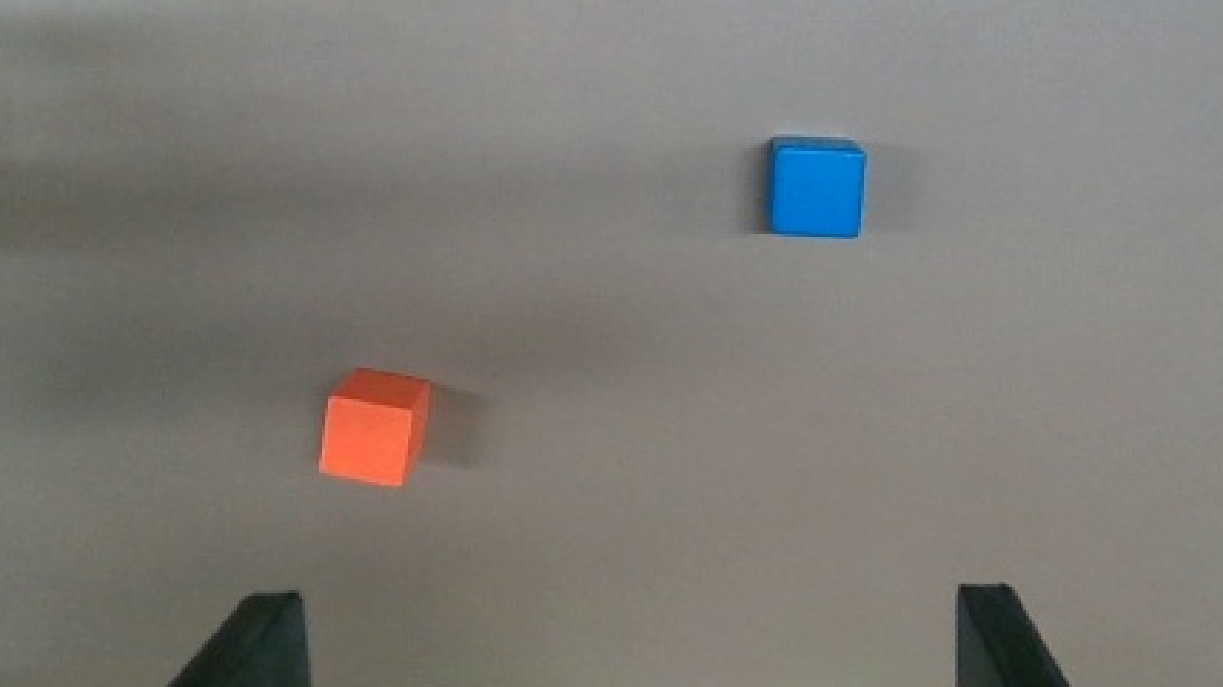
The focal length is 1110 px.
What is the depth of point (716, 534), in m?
0.703
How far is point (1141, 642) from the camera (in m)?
0.716
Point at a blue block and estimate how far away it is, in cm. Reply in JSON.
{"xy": [813, 189], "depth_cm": 60.9}
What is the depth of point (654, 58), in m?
0.645
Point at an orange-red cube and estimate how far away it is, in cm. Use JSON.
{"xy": [374, 429], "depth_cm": 64.1}
